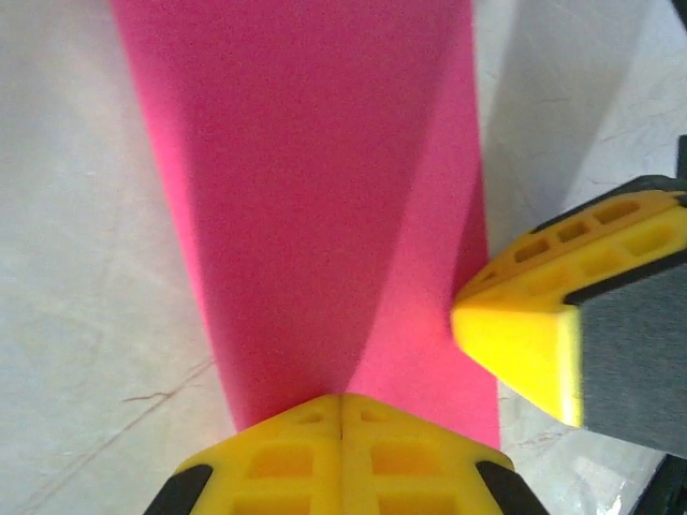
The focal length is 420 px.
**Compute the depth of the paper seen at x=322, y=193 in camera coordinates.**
Around 3.6 inches.

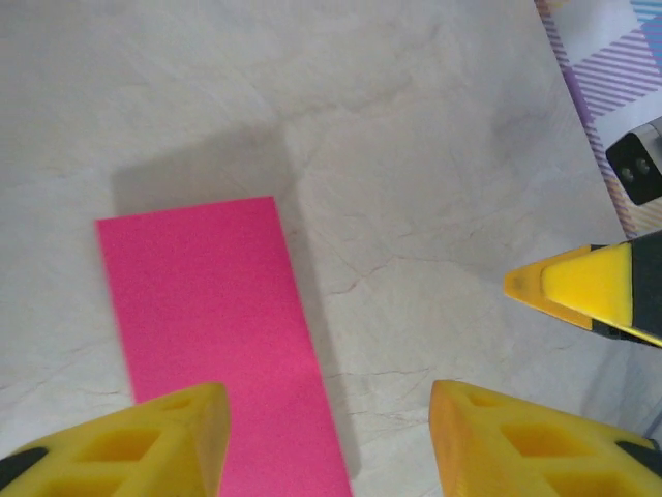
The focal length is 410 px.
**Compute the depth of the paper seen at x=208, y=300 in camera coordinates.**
Around 8.6 inches.

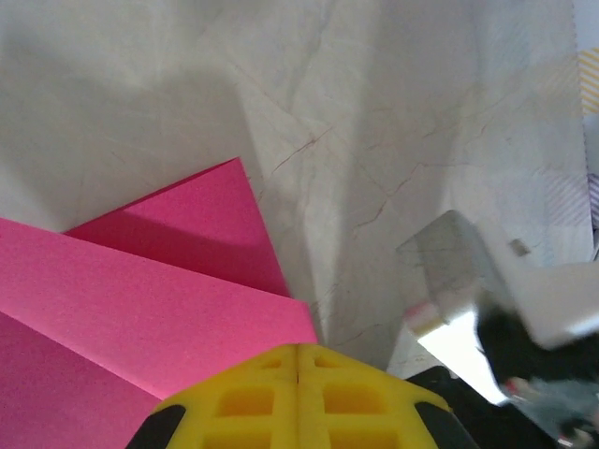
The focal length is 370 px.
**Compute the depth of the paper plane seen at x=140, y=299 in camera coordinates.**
Around 4.0 inches.

